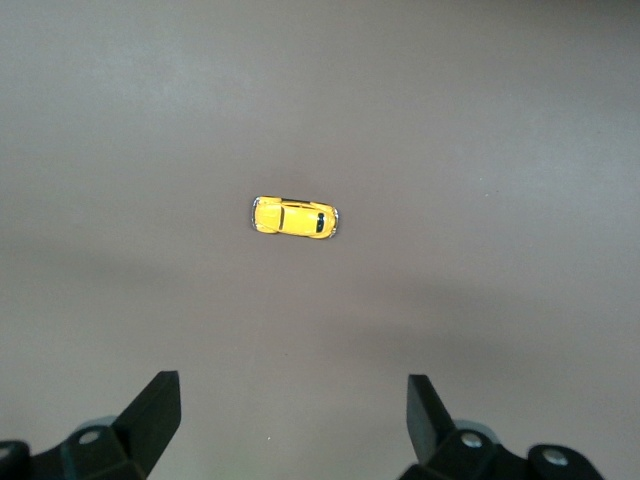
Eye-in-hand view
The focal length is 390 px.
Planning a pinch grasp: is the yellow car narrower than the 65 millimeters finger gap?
Yes

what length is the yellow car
112 millimeters

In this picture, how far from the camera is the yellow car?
496 millimeters

